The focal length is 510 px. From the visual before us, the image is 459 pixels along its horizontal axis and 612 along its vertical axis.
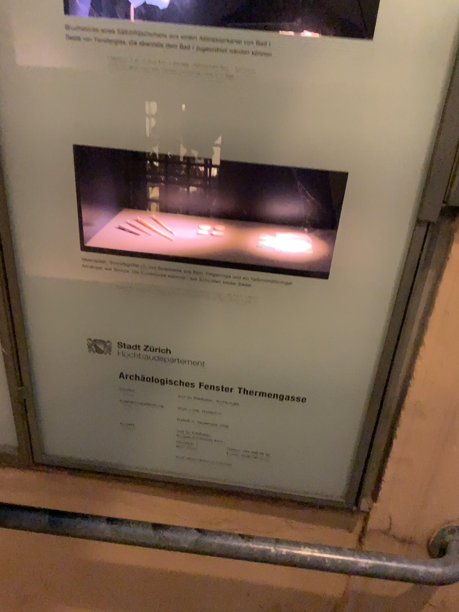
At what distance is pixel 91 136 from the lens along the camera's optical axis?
0.67 meters

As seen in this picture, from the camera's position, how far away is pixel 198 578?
108cm

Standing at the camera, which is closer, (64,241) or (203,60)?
(203,60)

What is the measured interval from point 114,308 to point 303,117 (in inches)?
15.6

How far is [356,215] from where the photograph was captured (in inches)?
26.7

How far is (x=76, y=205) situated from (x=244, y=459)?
1.69ft

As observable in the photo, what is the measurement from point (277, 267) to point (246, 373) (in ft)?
0.61

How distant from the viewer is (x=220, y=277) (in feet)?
2.46

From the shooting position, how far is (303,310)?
76 cm

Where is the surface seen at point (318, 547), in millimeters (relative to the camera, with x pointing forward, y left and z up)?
(934, -164, -455)

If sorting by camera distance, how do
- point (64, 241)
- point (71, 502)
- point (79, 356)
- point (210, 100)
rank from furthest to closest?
1. point (71, 502)
2. point (79, 356)
3. point (64, 241)
4. point (210, 100)

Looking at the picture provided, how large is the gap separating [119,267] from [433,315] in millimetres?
466

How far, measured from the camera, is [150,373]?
0.84 m

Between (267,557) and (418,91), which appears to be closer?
(418,91)

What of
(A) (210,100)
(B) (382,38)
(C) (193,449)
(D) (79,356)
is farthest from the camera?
(C) (193,449)

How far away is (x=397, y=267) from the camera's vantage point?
27.8 inches

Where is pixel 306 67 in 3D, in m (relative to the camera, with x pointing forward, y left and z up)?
(0.61, -0.09, 0.28)

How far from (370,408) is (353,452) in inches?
3.8

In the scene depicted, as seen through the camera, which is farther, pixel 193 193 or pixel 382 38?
pixel 193 193

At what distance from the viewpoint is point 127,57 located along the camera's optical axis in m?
0.62

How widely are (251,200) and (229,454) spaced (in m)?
0.46

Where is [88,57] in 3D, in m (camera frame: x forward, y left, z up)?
(0.63, 0.17, 0.30)

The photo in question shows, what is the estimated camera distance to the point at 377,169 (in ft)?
2.13
